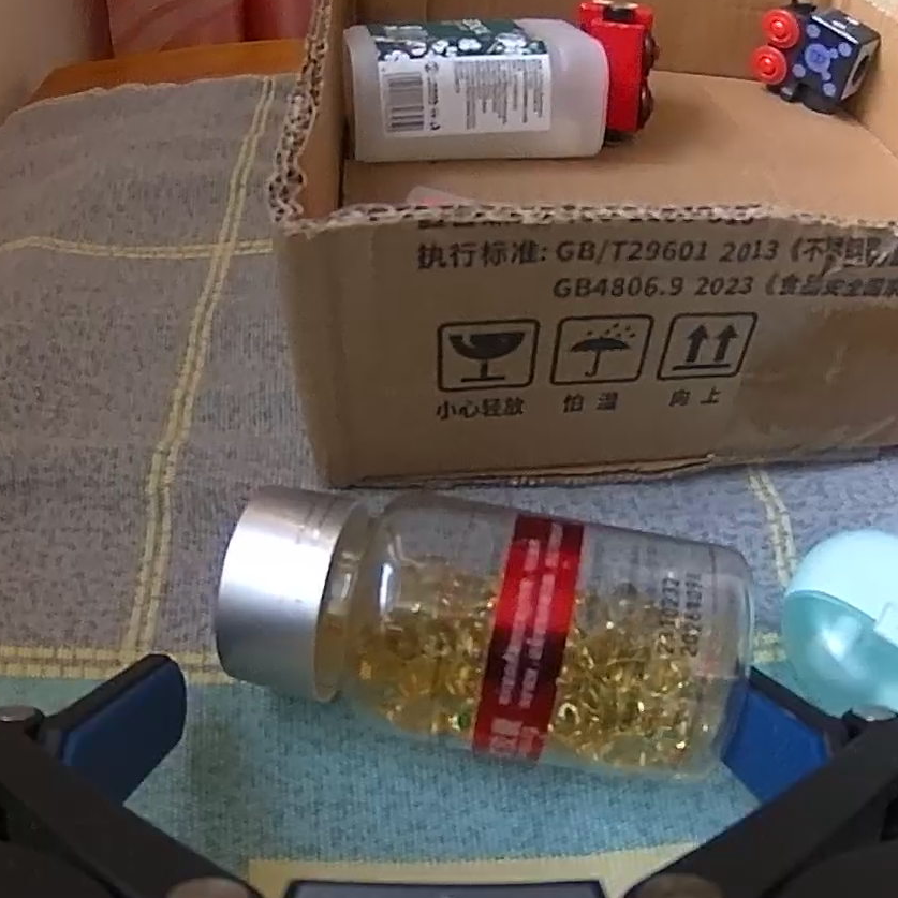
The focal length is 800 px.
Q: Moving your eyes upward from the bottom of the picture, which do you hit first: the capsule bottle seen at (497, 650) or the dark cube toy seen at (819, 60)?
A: the capsule bottle
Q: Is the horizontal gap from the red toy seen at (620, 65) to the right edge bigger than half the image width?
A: no
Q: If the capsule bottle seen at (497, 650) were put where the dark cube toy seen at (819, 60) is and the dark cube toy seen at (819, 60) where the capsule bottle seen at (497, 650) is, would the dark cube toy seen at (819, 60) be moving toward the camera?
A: yes
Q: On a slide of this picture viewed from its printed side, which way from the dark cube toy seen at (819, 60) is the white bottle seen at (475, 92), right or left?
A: left
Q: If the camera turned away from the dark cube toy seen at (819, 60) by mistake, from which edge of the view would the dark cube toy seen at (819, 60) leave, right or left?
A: right
